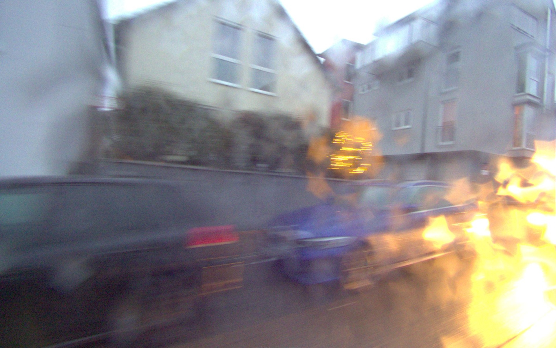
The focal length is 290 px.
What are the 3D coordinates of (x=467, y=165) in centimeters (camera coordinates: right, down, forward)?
(1072, -58, 1631)

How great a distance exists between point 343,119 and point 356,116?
3.56 feet

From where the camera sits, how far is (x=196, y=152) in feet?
19.7

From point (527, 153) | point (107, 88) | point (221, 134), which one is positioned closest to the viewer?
point (107, 88)

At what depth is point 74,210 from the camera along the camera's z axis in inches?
89.7

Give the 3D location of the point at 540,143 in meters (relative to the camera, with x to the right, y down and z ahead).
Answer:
(17.19, -2.03, 18.80)

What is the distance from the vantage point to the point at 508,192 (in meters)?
16.8

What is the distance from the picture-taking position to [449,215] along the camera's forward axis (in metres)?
5.00

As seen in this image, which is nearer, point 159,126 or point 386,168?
point 159,126

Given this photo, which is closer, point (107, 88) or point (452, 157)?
point (107, 88)

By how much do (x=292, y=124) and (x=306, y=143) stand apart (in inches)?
23.5

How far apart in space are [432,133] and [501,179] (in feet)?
15.0

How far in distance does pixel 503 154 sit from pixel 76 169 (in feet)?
66.7

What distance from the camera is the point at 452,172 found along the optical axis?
17048mm

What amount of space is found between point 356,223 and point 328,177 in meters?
4.32

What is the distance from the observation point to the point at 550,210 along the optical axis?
245 inches

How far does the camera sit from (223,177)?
6.33 meters

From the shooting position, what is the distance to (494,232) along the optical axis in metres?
7.98

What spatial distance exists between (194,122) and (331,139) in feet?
12.3

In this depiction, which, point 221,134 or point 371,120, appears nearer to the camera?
point 221,134

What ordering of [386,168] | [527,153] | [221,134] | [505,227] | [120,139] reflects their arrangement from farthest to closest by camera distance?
[386,168] → [527,153] → [505,227] → [221,134] → [120,139]

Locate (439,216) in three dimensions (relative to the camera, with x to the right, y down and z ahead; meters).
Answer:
(2.69, 0.65, 4.83)

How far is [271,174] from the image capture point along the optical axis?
7.09 metres
